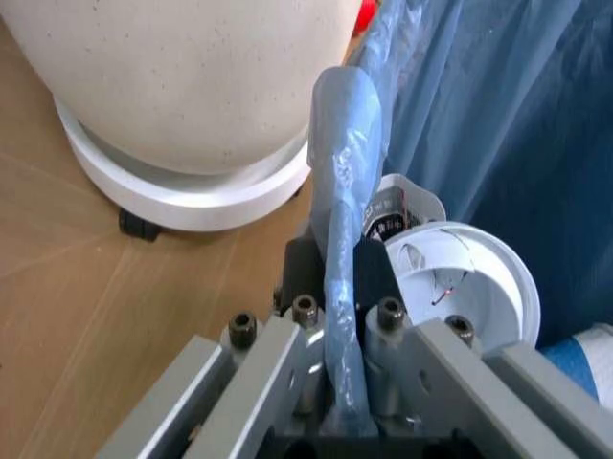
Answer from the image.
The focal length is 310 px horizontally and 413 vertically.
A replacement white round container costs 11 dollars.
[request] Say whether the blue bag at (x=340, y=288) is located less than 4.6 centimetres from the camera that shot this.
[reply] No.
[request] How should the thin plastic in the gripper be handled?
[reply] Gently, so it doesn't tear
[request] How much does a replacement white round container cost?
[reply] It costs 11 dollars.
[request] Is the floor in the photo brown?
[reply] Yes, the floor is brown.
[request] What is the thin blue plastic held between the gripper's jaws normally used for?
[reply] Holding or wrapping things
